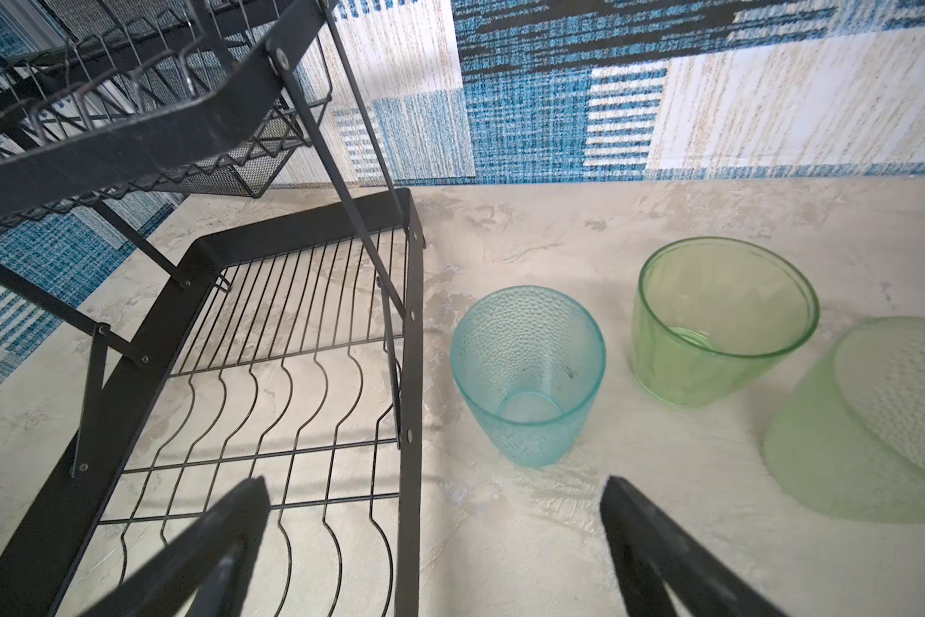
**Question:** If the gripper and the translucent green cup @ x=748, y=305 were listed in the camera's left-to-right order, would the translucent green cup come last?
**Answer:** yes

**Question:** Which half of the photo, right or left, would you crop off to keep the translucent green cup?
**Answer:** left

